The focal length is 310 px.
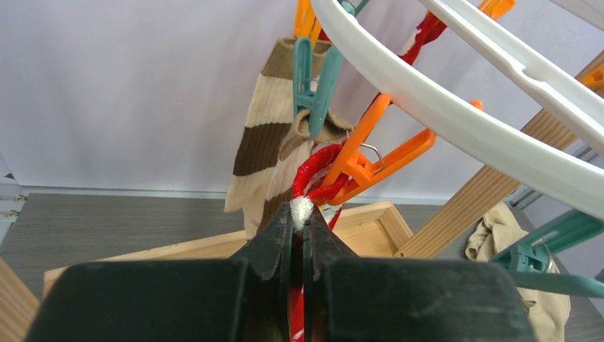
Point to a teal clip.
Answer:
(325, 87)

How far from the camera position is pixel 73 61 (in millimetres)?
369

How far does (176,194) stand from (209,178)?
0.066 m

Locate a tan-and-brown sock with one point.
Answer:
(267, 149)

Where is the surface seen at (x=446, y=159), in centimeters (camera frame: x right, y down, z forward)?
(31.5, -2.8, 66.5)

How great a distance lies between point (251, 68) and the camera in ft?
1.393

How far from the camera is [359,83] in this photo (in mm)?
471

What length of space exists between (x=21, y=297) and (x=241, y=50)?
1.092 feet

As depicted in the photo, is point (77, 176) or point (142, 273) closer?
point (142, 273)

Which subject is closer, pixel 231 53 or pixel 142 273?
pixel 142 273

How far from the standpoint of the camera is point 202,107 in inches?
17.87

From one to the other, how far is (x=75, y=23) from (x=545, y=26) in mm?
638

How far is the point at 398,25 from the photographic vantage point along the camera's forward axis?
416mm

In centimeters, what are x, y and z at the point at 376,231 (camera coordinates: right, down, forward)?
(15.3, 11.9, 63.1)

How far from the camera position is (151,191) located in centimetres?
55.4

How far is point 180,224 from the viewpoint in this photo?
1.721 feet

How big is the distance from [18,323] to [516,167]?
11.95 inches

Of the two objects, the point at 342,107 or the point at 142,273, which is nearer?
the point at 142,273

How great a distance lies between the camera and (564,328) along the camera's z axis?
61.3 cm
